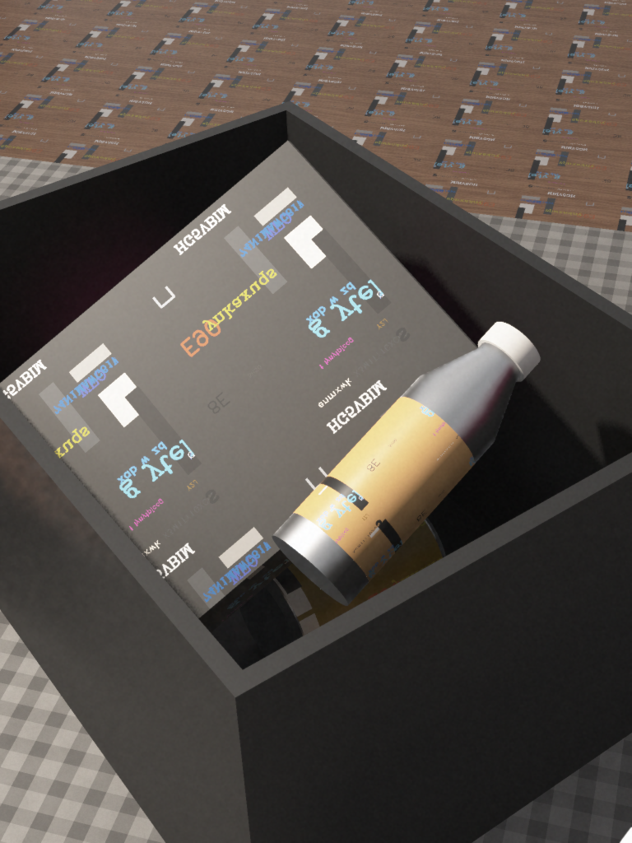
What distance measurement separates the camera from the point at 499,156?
262.1cm

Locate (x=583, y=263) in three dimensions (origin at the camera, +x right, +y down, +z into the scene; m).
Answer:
(0.228, -0.134, 1.121)

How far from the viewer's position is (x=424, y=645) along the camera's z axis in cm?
56.4

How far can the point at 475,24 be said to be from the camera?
3.115m

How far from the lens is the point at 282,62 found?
2983 millimetres

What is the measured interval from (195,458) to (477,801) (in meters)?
0.230

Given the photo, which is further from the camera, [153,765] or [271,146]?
[271,146]

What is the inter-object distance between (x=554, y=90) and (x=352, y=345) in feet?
7.518

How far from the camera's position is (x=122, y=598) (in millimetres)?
580

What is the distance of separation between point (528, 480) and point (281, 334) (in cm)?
19.9

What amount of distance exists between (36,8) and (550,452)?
282.0 cm

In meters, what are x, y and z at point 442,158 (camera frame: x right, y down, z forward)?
(0.251, -0.523, 2.622)

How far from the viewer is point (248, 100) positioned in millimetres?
2842

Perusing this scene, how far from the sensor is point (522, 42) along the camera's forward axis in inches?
119.29

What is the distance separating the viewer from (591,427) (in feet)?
2.415

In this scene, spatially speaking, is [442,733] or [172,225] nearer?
[442,733]
